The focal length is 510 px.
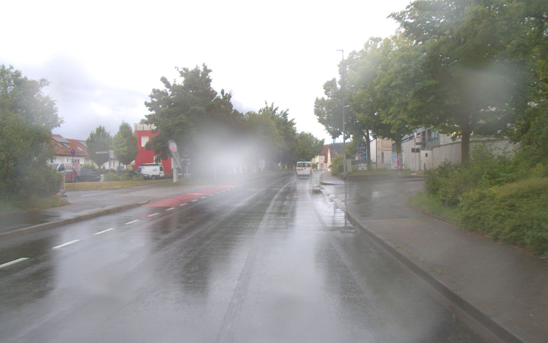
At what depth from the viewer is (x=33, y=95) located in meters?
27.0

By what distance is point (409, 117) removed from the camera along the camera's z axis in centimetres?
1621

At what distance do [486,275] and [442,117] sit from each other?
12.1 metres

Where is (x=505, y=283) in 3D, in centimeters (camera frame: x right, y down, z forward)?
(274, 126, 595)

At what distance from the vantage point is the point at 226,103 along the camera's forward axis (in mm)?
47474

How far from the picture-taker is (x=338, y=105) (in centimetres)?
4229

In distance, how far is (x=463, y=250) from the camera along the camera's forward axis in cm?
831

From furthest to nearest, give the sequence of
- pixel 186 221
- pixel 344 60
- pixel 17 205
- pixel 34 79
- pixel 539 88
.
pixel 344 60 → pixel 186 221 → pixel 34 79 → pixel 539 88 → pixel 17 205

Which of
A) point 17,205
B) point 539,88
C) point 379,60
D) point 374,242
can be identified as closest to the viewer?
point 374,242

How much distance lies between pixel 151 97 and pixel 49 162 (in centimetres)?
2792

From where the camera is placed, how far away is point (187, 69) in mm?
43266

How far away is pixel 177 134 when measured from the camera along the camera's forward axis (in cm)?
4070

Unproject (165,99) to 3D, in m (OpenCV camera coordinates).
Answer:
(-8.90, -5.58, 41.92)

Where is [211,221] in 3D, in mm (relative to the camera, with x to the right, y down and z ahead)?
(-5061, 3840, 41211)

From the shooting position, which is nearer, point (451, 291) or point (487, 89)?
point (451, 291)

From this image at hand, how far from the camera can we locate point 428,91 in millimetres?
15960

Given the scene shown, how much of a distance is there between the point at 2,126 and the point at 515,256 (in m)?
14.9

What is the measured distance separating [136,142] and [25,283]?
5512 centimetres

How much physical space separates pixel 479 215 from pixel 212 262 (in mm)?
5623

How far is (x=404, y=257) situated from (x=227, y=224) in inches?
1339

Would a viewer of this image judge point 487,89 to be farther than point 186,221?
No

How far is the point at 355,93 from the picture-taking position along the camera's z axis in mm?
39246

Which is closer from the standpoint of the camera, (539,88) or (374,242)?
(374,242)
